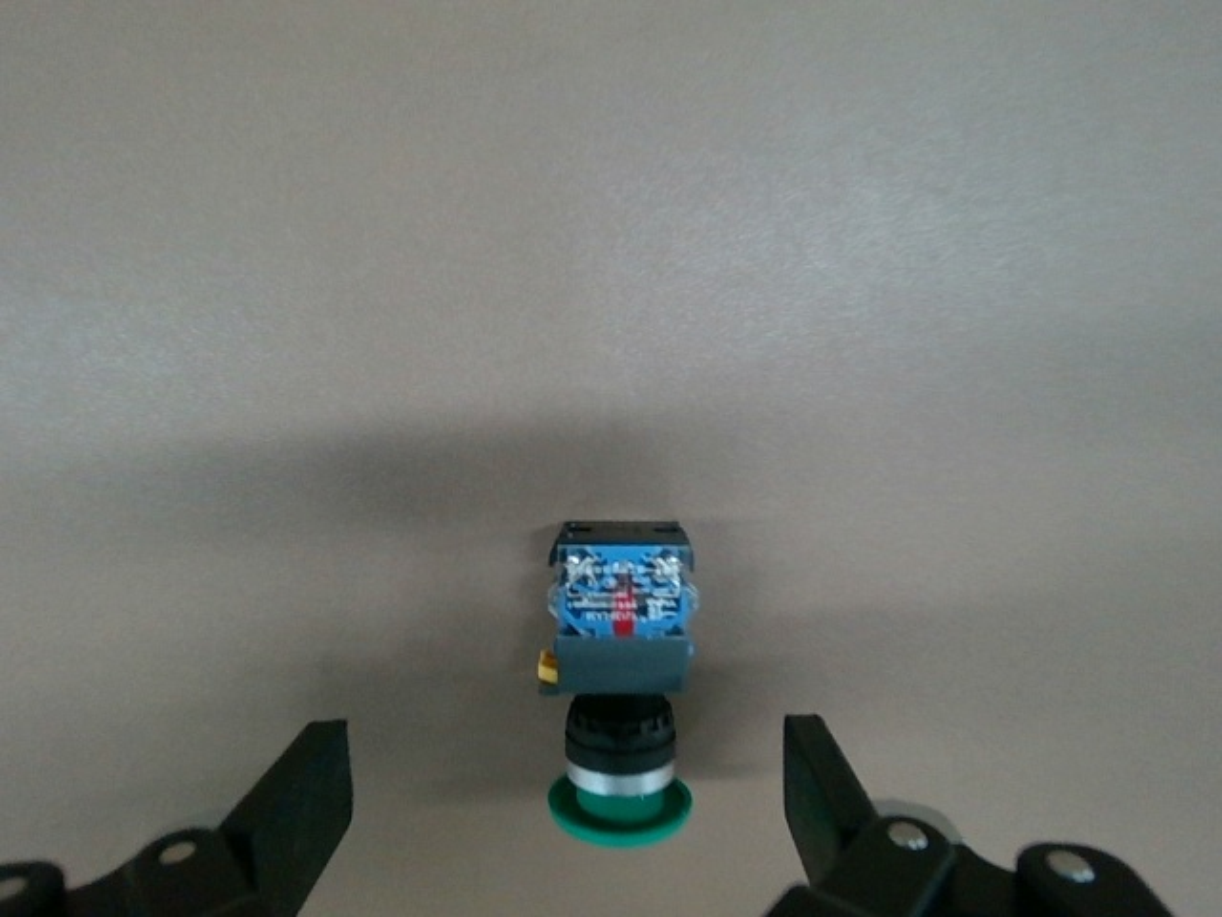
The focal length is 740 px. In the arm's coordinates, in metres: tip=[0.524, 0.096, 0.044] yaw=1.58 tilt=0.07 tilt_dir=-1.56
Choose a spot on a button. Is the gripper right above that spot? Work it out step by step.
Button: at (615, 633)
Where the gripper would land: (575, 696)
Offset right in the image ~ 0.010 m
Offset up in the image ~ 0.016 m
Image right, in the arm's axes = (cos(yaw), sin(yaw)) = (cos(1.58), sin(1.58)) = (-0.009, 1.000)
Image up, in the arm's axes = (-sin(yaw), cos(yaw)) = (-1.000, -0.009)
Move = offset right * image right + offset up * image up = 0.010 * (-0.009, 1.000) + 0.016 * (-1.000, -0.009) = (-0.016, 0.010) m
Goal = tip + move = (0.524, 0.096) + (-0.016, 0.010) = (0.508, 0.106) m
Distance to move = sqrt((-0.016)**2 + 0.010**2) = 0.019 m
Lined up (within 0.02 m)? 0.019 < 0.02, so yes
